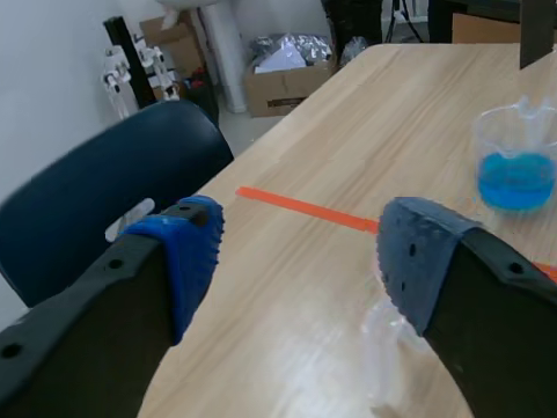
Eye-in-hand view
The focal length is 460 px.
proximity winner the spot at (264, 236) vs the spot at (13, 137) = The spot at (264, 236).
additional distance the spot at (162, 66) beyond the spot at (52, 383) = 2.043 m.
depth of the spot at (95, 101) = 2.165 m.
